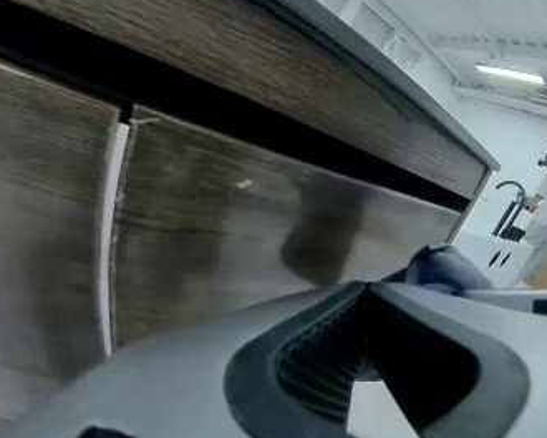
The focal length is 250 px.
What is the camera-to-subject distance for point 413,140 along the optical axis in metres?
0.178

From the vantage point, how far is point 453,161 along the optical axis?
0.212 m

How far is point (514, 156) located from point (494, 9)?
2.566m

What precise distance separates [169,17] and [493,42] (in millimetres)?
4102

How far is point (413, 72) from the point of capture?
136.38 inches

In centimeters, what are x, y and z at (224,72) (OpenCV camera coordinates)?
(-2.9, -7.2, 11.8)

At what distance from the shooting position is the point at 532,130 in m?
2.511

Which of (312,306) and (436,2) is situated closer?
(312,306)

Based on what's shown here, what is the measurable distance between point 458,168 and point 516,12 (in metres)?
3.506

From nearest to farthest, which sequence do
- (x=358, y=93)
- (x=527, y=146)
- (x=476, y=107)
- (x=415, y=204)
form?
(x=358, y=93) < (x=415, y=204) < (x=527, y=146) < (x=476, y=107)

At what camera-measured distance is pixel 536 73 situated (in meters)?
1.891

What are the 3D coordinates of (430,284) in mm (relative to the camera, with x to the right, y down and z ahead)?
(115, 56, 169)

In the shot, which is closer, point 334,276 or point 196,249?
point 196,249

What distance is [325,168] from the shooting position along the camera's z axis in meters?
0.177

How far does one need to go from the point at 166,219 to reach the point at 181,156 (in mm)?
42

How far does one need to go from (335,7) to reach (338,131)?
4.176 meters

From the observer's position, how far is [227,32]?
0.350 ft

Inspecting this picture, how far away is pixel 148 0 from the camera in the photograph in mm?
90

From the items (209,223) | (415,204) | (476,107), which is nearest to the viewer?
(209,223)

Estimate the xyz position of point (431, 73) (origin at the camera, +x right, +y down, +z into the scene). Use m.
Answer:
(2.841, -2.694, 3.515)

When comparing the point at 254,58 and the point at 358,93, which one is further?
the point at 358,93

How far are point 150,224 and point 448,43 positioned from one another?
4.872 metres

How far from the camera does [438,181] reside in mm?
220
